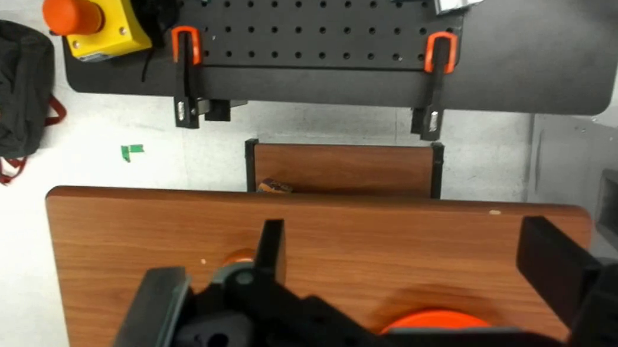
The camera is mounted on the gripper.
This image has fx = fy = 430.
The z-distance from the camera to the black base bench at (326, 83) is 48 cm.
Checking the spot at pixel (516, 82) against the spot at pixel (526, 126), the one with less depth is the spot at pixel (516, 82).
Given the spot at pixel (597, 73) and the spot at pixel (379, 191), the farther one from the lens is the spot at pixel (379, 191).
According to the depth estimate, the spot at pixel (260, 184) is 123 cm from the camera.
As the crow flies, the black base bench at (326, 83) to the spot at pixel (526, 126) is 82 cm.
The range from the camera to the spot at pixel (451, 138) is 114 cm.
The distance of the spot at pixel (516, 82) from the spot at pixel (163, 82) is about 40 cm.
